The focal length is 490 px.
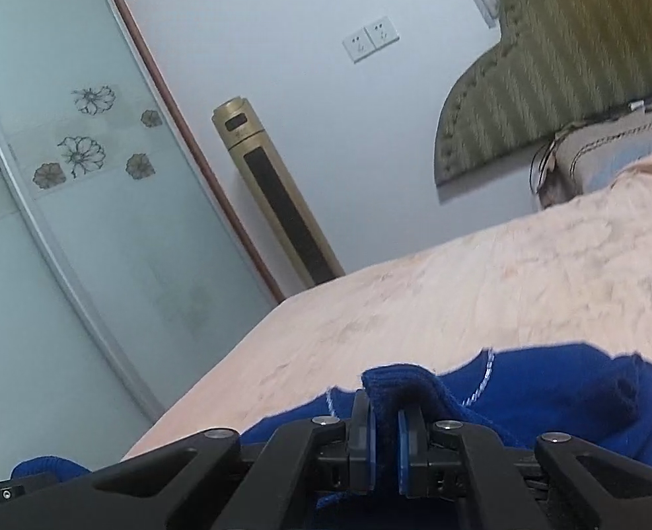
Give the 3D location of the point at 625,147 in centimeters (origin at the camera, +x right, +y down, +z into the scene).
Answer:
(64.9, -26.8, 91.8)

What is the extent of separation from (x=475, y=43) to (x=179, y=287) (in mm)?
1199

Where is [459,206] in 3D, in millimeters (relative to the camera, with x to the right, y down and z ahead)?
(440, -197, 1588)

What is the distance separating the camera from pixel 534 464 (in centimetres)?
8.2

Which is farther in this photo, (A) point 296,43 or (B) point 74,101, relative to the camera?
(A) point 296,43

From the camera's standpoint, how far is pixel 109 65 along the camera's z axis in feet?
5.066

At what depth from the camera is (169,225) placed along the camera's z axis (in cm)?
155.6

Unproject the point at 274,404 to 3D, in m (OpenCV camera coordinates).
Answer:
(-0.069, 0.178, 0.616)

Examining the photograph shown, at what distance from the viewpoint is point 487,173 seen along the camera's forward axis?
1.518 meters

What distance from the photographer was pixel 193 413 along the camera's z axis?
0.727 meters

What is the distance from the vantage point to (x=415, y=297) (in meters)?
0.700

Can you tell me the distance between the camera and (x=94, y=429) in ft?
3.534

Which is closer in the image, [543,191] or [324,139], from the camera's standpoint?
[543,191]

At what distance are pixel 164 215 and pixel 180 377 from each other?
0.537 meters

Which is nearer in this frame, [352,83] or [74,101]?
[74,101]

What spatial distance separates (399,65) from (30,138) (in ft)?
3.762

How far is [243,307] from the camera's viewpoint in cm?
172.3

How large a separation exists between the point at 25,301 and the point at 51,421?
0.964 ft

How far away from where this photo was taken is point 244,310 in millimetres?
1723

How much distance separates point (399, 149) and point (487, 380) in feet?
4.195

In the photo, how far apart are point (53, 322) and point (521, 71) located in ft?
4.874
